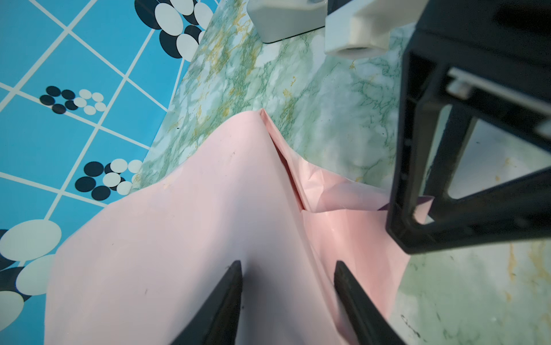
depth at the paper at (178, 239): 120 mm
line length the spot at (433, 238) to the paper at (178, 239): 136 mm
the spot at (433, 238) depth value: 82 mm
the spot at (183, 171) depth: 147 mm
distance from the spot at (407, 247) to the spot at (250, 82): 263 mm
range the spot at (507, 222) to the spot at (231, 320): 100 mm
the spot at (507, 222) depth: 61 mm
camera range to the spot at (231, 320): 75 mm
